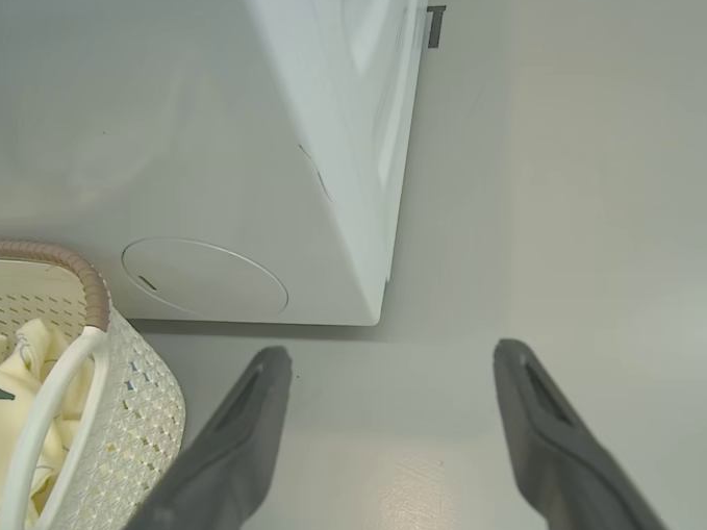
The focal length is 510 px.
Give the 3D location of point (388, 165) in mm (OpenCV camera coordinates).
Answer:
(26, -72, 376)

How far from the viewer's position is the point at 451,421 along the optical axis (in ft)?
1.118

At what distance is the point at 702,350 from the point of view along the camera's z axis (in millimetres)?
328

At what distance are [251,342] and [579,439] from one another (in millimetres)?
351

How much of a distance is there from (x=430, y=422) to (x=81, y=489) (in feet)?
0.671

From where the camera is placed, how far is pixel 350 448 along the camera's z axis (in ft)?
1.134

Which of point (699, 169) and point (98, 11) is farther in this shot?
point (699, 169)

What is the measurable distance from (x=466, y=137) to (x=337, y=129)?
10.18 inches

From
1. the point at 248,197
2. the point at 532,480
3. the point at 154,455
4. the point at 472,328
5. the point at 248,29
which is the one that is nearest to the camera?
the point at 532,480

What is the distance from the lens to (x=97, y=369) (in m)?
0.271

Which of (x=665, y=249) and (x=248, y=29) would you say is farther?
(x=665, y=249)

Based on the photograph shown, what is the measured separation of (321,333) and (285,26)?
248 mm

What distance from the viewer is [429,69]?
21.57 inches

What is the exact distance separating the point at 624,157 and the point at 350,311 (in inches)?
10.91

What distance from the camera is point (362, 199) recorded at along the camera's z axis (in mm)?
302

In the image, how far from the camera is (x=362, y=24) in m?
0.296

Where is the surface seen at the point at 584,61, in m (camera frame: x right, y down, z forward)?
(0.230, -0.202, 0.506)

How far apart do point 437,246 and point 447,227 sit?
0.068ft

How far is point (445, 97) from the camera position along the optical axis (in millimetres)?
519

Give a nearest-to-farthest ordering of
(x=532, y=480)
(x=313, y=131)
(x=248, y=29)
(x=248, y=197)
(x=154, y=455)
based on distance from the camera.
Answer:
(x=532, y=480) → (x=248, y=29) → (x=313, y=131) → (x=248, y=197) → (x=154, y=455)

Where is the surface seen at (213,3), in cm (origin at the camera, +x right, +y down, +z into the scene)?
(-4.4, -8.3, 17.1)

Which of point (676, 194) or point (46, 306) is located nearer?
point (46, 306)

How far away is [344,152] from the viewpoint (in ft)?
0.879
